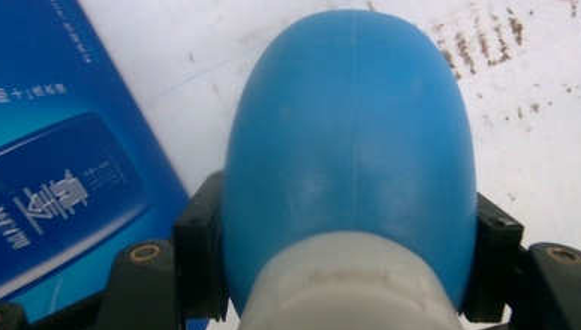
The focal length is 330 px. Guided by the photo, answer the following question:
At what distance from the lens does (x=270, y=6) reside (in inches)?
8.44

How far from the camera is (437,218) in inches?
2.75

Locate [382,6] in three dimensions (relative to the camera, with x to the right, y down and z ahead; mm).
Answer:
(60, -102, 209)

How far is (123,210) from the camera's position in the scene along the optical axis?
7.47 inches

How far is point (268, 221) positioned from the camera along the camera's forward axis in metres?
0.071

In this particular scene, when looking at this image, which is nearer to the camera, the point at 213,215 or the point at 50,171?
the point at 213,215

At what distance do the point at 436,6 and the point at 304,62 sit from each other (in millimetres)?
176

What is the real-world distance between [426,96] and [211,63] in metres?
0.186

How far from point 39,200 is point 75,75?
8.5cm

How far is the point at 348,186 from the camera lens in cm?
6.8

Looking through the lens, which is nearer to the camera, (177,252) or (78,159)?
(177,252)

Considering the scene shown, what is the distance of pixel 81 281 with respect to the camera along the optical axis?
0.491 feet

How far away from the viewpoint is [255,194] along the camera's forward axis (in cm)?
7.4

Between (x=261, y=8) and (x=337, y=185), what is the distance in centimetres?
18.4

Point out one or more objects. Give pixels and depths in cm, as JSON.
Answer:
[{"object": "blue bottle", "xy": [349, 138], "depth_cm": 7.0}]

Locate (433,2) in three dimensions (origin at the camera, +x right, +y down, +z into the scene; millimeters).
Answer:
(92, -104, 206)

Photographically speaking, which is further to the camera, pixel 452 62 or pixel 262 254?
pixel 452 62

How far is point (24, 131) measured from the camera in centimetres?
15.0
